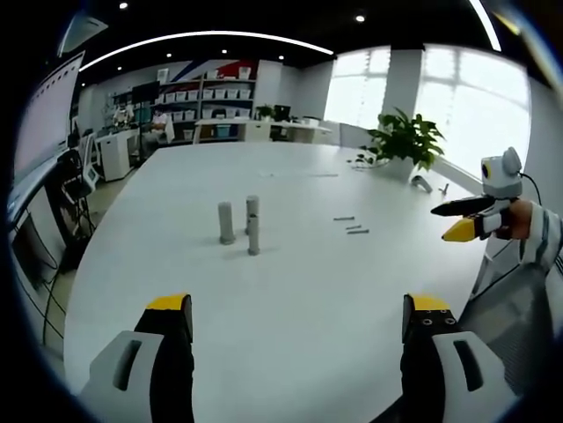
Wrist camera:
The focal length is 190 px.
1. How far away from the viewer does pixel x=381, y=208 sit?
A) 21.4 centimetres
B) 47.6 centimetres
C) 32.0 centimetres
D) 71.0 centimetres
B
2. What is the depth value of pixel x=358, y=137?
A) 203.6 centimetres
B) 142.4 centimetres
B
3. Of pixel x=332, y=352 and pixel x=304, y=78, which has the smaller depth?
A) pixel x=304, y=78
B) pixel x=332, y=352
B
4. Depth estimate for pixel x=288, y=80, please.
A) 181.1 centimetres
B) 113.6 centimetres
C) 288.9 centimetres
D) 460.7 centimetres
D
5. What's the z-distance of pixel x=424, y=251 from the camera?
A) 19.2 centimetres
B) 32.7 centimetres
C) 55.6 centimetres
B
6. What's the distance to pixel x=215, y=345 from the camera position?
A) 14.3 centimetres
B) 3.7 centimetres
C) 7.3 centimetres
A
